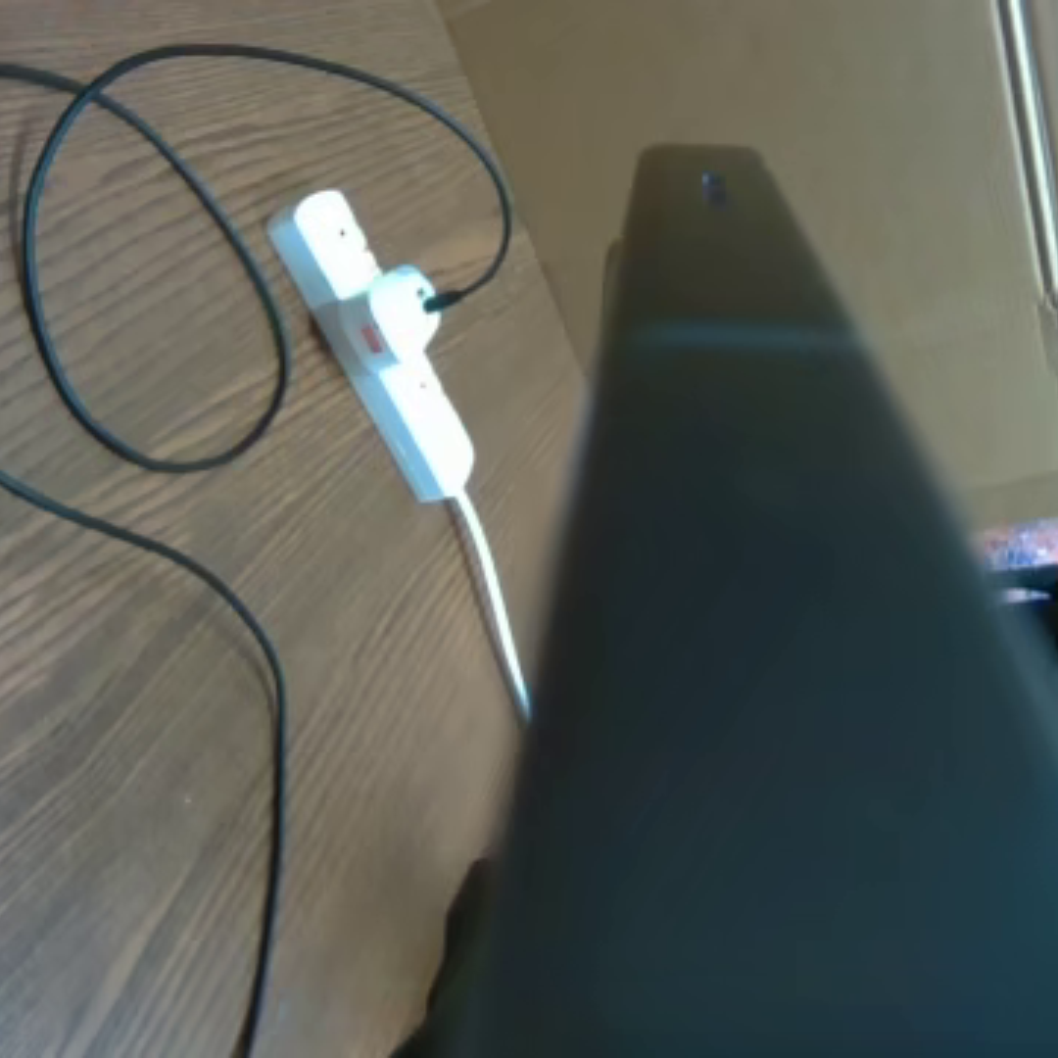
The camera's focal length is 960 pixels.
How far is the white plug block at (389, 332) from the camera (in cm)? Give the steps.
Physical size ~ 20.3 cm
Opposite edges: (312, 195), (468, 471)
Apparent size = sqrt((468 - 312)**2 + (471 - 195)**2) = 317 px
Depth = focal length * physical size / apparent size = 960 * 20.3 / 317 = 61.5 cm
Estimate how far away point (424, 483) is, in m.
0.644
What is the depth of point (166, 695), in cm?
43.3
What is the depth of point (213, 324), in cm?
50.3
